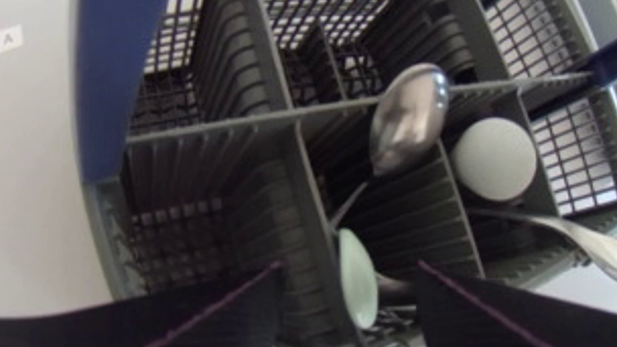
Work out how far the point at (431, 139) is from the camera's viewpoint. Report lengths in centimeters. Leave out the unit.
14.9
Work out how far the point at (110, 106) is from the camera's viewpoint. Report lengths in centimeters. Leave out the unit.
7.0
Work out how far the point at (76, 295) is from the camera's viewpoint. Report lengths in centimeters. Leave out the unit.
20.0
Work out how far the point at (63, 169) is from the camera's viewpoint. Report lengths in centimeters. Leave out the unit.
21.3
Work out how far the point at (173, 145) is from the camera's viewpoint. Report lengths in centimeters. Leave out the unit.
12.6
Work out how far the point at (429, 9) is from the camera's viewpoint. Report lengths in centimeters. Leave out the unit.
20.6
